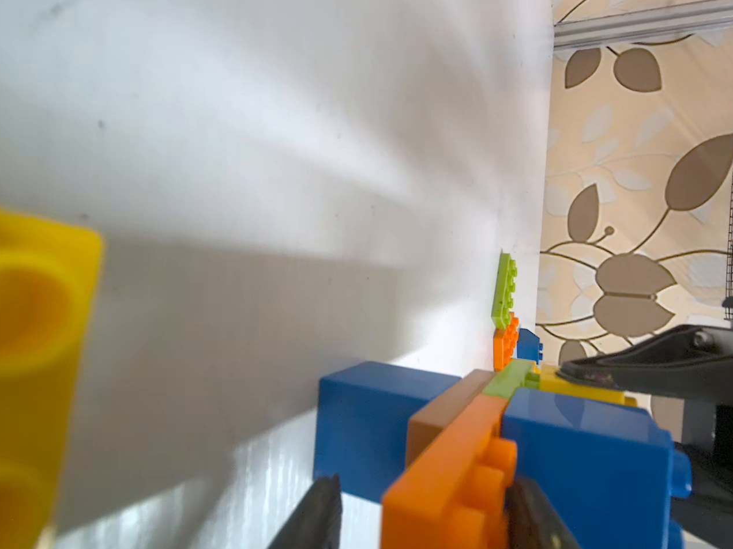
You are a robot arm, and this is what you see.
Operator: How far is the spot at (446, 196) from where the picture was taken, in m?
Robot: 0.215
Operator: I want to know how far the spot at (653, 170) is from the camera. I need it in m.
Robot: 0.655
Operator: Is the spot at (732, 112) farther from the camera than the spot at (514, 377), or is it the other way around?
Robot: spot at (732, 112)
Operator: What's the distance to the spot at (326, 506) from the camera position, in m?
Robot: 0.085
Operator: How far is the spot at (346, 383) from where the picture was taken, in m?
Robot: 0.122
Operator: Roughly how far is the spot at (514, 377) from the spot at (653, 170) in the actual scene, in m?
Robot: 0.754
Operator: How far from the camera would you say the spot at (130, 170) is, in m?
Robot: 0.073
